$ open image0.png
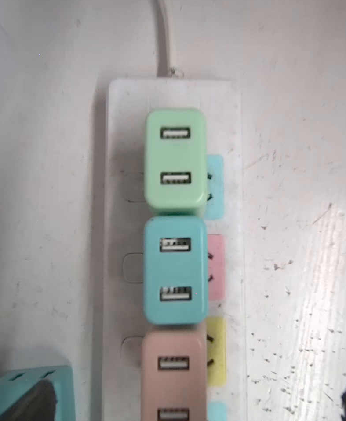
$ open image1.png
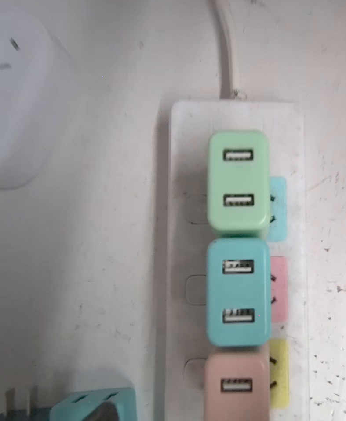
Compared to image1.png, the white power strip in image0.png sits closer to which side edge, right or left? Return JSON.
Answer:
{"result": "left"}
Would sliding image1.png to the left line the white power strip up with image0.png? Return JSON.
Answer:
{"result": "yes"}
